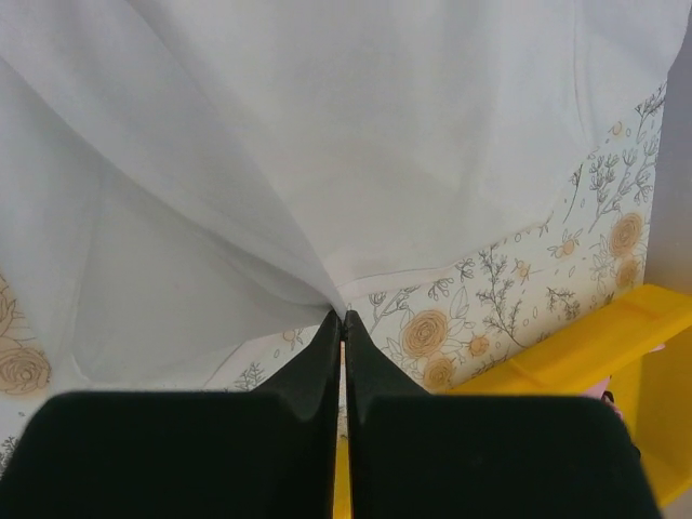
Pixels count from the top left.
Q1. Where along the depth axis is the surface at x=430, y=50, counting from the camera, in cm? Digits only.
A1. 23.6

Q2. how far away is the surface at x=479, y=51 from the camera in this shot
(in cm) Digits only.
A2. 24.8

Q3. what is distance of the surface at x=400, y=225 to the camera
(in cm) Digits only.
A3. 26.5

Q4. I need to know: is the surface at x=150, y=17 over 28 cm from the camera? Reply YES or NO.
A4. NO.

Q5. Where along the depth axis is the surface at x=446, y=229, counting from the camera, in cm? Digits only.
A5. 27.6

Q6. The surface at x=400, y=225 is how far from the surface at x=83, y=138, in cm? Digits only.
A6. 17.2

